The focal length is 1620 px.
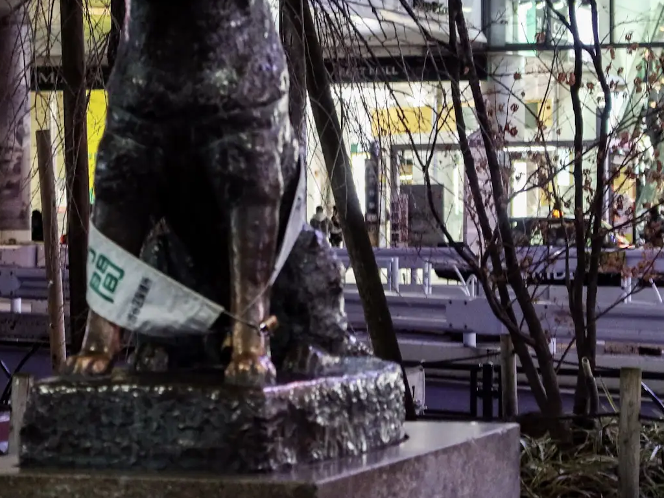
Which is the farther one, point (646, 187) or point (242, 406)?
point (646, 187)

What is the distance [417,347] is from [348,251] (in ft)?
34.7

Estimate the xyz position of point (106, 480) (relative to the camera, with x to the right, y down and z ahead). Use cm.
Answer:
(-42, 43, 299)

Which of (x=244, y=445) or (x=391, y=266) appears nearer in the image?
(x=244, y=445)

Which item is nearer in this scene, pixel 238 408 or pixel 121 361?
pixel 238 408

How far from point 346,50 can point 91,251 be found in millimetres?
3030

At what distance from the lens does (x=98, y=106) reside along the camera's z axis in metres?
7.94

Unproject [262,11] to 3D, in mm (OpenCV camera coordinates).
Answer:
(-145, -493, 3369)

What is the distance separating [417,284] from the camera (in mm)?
22738

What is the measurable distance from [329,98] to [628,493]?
1996mm

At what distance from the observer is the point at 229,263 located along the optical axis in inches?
132

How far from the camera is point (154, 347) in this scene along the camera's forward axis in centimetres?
347

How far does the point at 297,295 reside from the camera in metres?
3.63

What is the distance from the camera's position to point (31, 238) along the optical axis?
31149 mm

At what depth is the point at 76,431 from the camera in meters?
3.15

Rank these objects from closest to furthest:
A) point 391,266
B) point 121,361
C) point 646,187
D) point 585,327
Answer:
point 121,361 < point 585,327 < point 646,187 < point 391,266

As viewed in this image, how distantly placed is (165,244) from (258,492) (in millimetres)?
779

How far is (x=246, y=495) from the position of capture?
292cm

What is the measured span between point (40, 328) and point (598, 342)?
25.0 ft

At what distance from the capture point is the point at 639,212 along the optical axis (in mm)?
11620

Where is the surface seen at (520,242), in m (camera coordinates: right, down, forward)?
(1.21, -0.04, 10.47)

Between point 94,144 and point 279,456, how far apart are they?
1009 centimetres

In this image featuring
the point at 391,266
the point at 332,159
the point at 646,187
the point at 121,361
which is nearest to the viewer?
the point at 121,361
